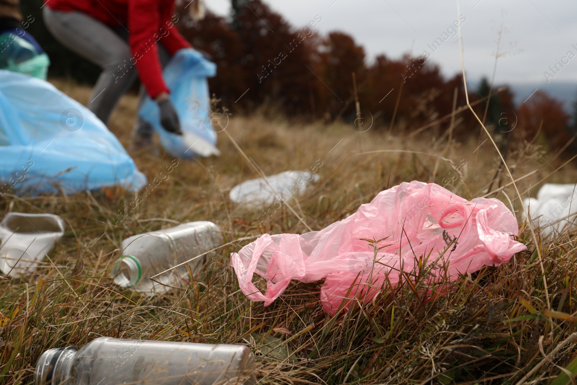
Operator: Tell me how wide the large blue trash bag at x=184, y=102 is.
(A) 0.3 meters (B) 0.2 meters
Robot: (A)
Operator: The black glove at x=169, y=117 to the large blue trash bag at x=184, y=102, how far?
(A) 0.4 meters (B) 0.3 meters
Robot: (A)
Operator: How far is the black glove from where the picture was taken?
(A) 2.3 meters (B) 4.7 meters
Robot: (A)
